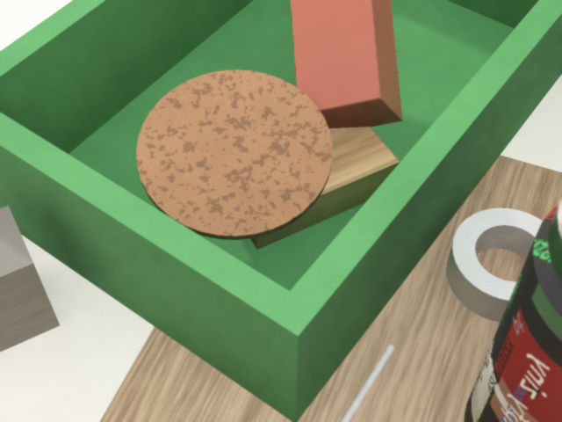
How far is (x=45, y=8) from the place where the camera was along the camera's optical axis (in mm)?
518

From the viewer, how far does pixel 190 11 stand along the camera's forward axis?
1.533 ft

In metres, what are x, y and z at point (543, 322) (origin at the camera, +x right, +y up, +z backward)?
(0.078, -0.033, -0.242)

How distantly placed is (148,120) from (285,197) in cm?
7.6

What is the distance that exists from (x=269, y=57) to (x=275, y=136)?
0.12 meters

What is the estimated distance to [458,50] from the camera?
0.49 m

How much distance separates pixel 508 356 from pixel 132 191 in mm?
221

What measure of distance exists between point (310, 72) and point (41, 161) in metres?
0.14

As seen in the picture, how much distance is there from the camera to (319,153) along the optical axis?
1.220ft

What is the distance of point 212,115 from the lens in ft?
1.25

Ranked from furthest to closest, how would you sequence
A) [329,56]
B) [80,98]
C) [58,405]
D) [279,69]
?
1. [279,69]
2. [80,98]
3. [329,56]
4. [58,405]

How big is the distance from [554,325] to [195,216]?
0.17 m

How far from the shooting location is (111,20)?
413 millimetres

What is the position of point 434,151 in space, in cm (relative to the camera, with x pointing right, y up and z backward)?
(6.4, 2.5, -34.0)

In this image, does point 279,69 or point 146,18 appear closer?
point 146,18

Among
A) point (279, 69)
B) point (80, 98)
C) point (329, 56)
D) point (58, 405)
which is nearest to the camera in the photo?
point (58, 405)

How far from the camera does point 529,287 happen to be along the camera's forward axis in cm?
24.9

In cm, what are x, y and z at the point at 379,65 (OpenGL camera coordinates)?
(4.7, 6.9, -38.3)

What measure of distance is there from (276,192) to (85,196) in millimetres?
85

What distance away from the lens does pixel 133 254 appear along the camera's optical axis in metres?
0.33

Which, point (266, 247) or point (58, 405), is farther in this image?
point (266, 247)

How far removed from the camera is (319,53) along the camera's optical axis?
393 millimetres
